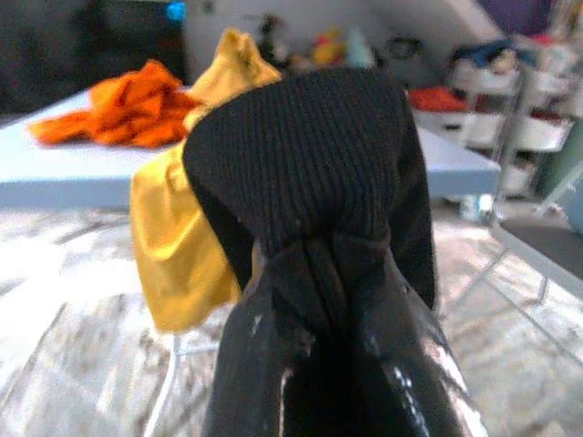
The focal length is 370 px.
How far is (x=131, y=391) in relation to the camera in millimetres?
934

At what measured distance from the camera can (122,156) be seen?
1.570ft

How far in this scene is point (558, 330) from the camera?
1223 mm

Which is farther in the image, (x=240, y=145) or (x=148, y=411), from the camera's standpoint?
(x=148, y=411)

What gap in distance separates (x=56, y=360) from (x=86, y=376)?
0.386 ft

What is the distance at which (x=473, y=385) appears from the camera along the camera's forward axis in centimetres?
102.2

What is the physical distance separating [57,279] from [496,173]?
1402 mm

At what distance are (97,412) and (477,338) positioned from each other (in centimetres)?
110.0

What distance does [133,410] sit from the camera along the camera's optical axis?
0.89 m

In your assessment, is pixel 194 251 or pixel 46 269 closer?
pixel 194 251

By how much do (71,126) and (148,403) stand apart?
70.1 centimetres

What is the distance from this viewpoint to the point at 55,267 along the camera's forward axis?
1370 millimetres

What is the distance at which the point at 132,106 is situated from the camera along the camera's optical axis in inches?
20.30

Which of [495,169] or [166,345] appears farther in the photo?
[166,345]

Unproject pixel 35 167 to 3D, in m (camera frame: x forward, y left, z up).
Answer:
(0.430, 0.301, 0.063)

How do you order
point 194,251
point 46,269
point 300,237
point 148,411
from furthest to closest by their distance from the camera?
point 46,269, point 148,411, point 194,251, point 300,237

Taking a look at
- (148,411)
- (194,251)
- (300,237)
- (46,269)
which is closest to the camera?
(300,237)

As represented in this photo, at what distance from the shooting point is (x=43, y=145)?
0.50 metres

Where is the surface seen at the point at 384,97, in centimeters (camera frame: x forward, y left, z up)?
(8.0, -2.0, 2.7)

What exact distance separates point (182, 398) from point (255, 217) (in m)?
0.99

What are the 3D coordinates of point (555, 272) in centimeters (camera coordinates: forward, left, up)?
(87.1, -62.1, -12.1)

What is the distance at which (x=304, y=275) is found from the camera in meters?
0.07

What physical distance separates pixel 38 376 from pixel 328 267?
1.19 metres
